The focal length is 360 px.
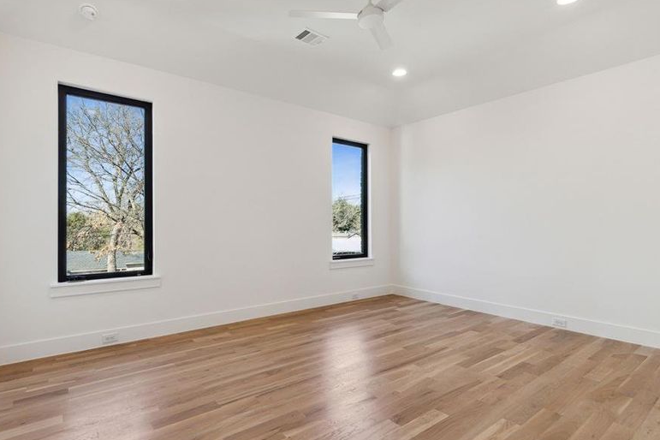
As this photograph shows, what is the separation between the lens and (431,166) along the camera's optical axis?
18.5 ft

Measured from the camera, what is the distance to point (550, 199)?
4.32 metres

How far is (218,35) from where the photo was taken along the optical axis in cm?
363

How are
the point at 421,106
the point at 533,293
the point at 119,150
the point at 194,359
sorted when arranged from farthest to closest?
the point at 421,106 → the point at 533,293 → the point at 119,150 → the point at 194,359

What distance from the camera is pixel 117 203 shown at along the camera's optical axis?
3.65 metres

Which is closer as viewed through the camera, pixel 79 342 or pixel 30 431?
pixel 30 431

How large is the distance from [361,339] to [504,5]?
11.2 ft

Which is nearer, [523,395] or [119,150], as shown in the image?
[523,395]

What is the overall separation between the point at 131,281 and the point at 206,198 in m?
1.19

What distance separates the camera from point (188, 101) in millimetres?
4018

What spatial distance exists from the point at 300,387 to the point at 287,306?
2.22 metres

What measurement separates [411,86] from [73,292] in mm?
4779

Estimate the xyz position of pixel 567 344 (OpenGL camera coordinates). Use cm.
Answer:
(237, -124, -361)

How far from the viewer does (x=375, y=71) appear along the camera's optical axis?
4635mm

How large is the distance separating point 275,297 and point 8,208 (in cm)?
289

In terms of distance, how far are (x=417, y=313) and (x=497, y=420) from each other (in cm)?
261

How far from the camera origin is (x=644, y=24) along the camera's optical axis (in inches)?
131

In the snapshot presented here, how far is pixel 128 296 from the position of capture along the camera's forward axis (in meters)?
3.57

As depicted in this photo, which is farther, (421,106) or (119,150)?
(421,106)

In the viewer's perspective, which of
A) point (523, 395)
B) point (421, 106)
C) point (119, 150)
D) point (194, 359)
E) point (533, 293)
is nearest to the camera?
point (523, 395)

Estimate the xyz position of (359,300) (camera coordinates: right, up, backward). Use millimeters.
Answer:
(450, -1260, -5608)

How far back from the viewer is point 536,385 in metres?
2.68

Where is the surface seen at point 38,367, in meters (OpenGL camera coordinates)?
(-2.42, -1.23, -2.88)
